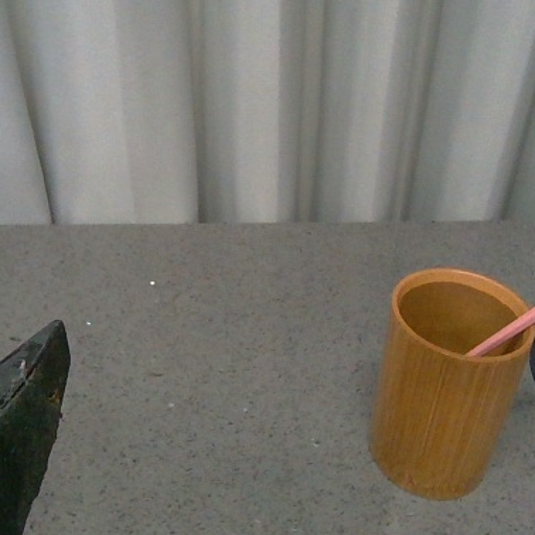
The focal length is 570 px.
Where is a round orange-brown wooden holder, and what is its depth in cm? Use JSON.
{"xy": [445, 401], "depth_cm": 32.3}
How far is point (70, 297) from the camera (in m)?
0.543
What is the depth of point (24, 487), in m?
0.084
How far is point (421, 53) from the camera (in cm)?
62.0
